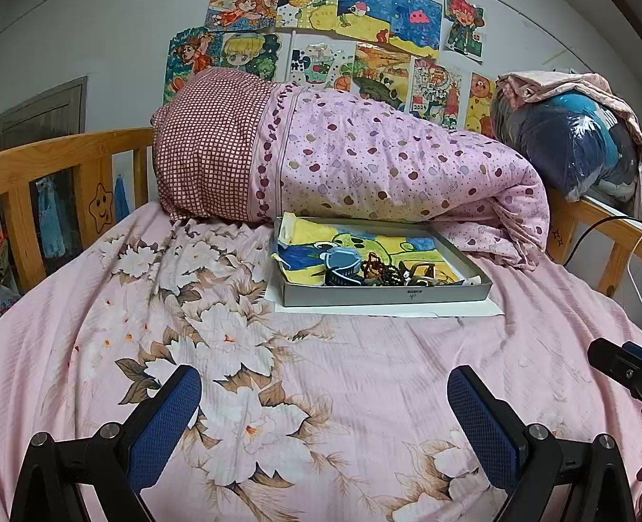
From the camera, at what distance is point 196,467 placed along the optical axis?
0.16 metres

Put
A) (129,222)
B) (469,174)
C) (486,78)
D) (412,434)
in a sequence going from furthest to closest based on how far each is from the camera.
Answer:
(486,78), (469,174), (129,222), (412,434)

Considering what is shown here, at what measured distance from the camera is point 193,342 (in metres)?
0.27

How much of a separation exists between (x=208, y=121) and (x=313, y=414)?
0.58 m

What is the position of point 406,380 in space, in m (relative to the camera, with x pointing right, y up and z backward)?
(0.088, -0.120, -0.271)

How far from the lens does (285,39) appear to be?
0.97 metres

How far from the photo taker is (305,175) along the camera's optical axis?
521mm

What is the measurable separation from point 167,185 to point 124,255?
199mm

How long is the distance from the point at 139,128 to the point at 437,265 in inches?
29.58

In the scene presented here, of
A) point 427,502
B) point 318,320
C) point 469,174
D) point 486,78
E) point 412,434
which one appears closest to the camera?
point 427,502

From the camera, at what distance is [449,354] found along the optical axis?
312 millimetres

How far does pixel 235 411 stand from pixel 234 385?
0.03 metres

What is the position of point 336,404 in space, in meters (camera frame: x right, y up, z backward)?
(0.014, -0.125, -0.235)

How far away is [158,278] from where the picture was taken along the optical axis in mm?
361

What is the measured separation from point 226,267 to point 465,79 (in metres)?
1.40

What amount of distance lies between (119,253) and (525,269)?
806mm

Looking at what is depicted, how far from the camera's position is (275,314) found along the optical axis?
355 mm

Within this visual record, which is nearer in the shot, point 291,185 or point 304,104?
point 291,185

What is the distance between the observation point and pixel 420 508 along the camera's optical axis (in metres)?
0.14

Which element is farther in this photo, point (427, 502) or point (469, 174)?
point (469, 174)

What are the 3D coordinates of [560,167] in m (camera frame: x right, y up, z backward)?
(0.568, 0.240, -0.500)

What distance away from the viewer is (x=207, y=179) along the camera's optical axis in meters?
0.54

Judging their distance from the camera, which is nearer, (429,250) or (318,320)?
(318,320)
